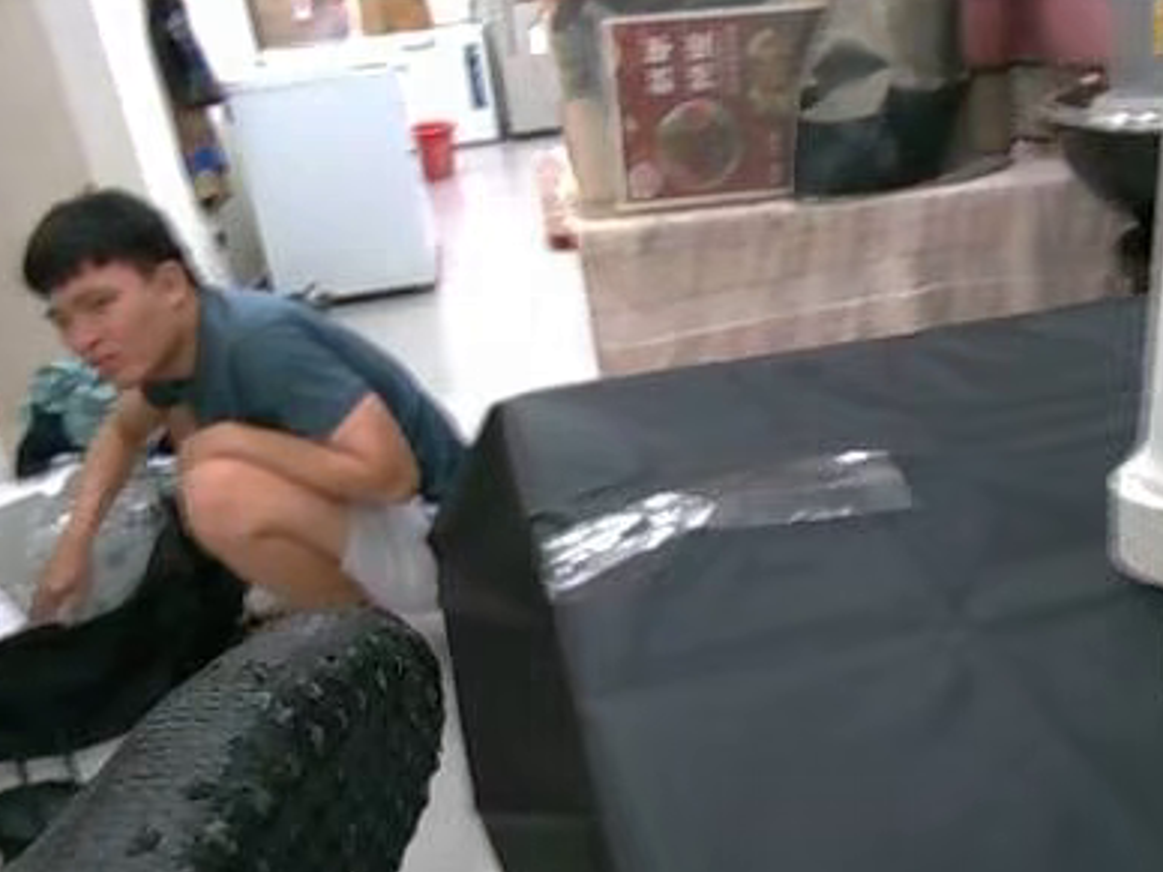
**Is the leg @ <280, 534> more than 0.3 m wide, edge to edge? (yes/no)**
No

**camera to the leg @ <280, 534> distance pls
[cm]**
146.8 cm

